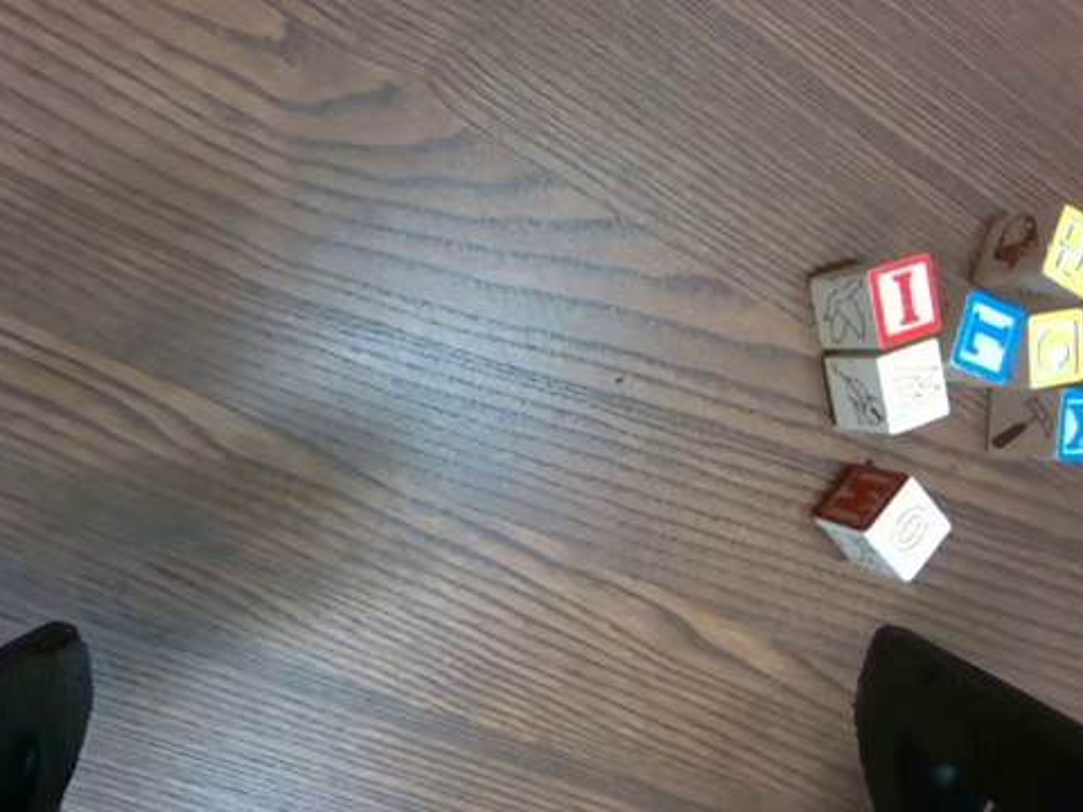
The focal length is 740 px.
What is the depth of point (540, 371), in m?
0.267
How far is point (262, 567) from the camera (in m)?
0.244
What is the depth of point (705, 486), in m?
0.289
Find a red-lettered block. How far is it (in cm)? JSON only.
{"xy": [878, 515], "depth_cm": 27.5}
